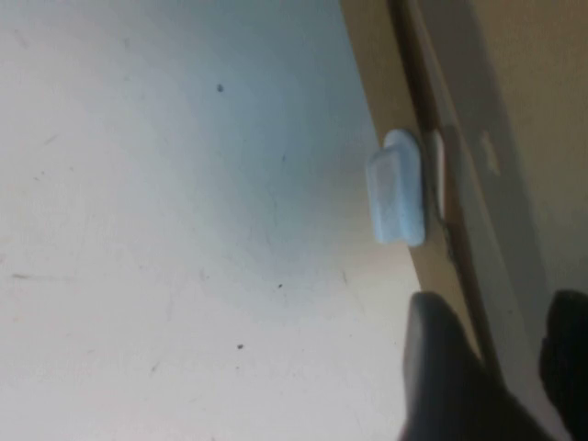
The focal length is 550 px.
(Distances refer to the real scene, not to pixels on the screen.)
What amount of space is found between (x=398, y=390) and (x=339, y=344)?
5.3 cm

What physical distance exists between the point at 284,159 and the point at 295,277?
62 mm

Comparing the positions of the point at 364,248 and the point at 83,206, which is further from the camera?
the point at 364,248

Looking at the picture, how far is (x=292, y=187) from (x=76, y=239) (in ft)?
0.361

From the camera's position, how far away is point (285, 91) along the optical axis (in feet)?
0.948

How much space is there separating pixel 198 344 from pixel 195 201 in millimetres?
67

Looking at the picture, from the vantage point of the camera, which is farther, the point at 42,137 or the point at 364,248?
the point at 364,248

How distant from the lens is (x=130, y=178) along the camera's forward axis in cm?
24.6

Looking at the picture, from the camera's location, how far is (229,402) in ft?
0.877

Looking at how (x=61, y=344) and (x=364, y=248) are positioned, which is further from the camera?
(x=364, y=248)

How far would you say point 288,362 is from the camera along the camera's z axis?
0.938 ft

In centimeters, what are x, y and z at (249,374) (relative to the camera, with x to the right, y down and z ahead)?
(-1.8, 7.3, 27.4)

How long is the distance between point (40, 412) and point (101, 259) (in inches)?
2.55

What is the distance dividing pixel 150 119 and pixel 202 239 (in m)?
0.059

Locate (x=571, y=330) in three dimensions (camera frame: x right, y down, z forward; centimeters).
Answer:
(5.5, 2.0, 10.8)

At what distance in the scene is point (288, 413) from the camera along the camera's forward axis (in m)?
0.285

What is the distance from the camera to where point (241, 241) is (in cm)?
27.3

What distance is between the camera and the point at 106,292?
239 millimetres

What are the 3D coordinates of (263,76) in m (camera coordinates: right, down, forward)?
(-0.012, -0.076, 0.283)

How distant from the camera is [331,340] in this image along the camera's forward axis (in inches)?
11.84

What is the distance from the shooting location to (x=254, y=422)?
0.274 m
